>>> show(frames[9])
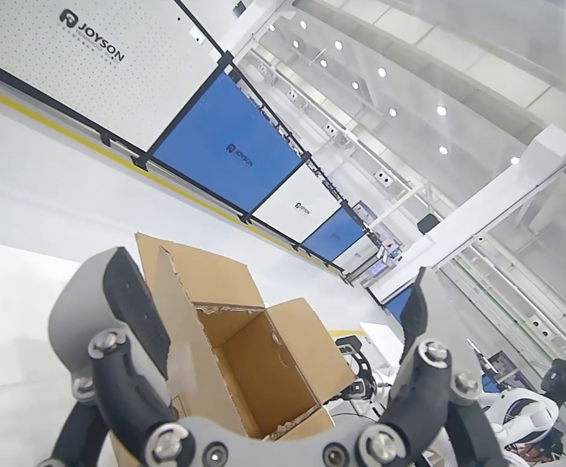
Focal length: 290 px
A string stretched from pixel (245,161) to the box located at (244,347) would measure 2.6 m.
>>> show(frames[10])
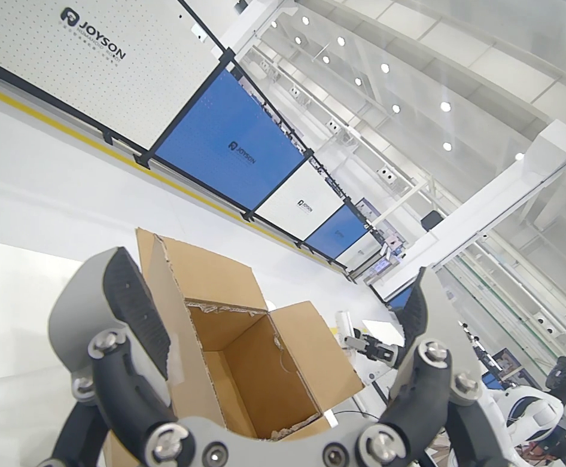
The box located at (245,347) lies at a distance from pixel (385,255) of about 5.7 m.
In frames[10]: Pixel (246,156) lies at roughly 3.0 m from the camera.
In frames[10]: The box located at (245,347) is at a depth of 0.6 m.
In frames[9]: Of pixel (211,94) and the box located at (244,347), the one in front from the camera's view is the box located at (244,347).
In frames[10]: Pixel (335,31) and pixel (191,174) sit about 5.9 m from each other.
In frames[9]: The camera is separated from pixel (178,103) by 2.3 m.
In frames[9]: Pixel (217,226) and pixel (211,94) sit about 1.2 m from each other.
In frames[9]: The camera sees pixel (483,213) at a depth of 5.0 m.
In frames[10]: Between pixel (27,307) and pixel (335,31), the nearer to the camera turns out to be pixel (27,307).
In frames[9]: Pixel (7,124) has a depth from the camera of 1.5 m.
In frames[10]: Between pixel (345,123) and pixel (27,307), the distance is 7.5 m.
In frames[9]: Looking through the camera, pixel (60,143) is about 1.8 m away.
